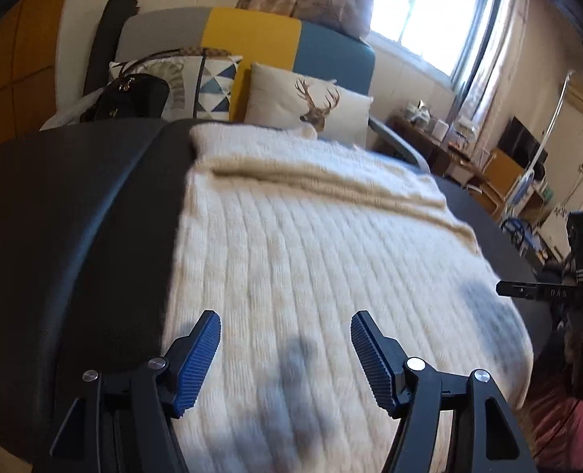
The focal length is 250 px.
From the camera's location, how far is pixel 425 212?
0.337 meters

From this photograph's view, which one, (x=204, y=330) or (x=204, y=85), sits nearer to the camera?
(x=204, y=330)

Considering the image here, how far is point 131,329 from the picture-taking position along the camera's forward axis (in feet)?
0.412

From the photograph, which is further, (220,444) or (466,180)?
(466,180)

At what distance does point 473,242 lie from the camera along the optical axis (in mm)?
327

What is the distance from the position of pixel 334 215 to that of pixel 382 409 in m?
0.195

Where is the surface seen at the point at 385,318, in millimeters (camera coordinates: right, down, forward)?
(73, 62, 173)

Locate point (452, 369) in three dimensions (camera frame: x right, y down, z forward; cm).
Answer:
(13.5, 10.6, 14.8)

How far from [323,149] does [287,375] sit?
0.314 metres

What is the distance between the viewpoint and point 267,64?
0.781m

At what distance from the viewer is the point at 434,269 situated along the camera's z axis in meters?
0.241

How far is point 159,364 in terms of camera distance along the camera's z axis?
0.066 metres

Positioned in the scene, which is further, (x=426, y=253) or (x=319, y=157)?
(x=319, y=157)

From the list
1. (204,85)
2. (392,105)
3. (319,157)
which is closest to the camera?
(319,157)

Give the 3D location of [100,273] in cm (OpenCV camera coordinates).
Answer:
(-14.9, 2.6, 14.8)

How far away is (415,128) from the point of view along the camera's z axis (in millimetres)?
1201

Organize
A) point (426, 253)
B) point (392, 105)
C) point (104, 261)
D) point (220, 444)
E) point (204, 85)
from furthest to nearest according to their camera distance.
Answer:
point (392, 105)
point (204, 85)
point (426, 253)
point (104, 261)
point (220, 444)

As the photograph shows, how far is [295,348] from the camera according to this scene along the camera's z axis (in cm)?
13.7

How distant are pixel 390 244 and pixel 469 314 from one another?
122 millimetres

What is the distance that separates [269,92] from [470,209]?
72.5cm

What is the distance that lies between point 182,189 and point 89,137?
285mm

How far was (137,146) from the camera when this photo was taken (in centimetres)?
30.6

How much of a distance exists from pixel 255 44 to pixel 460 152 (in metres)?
1.200
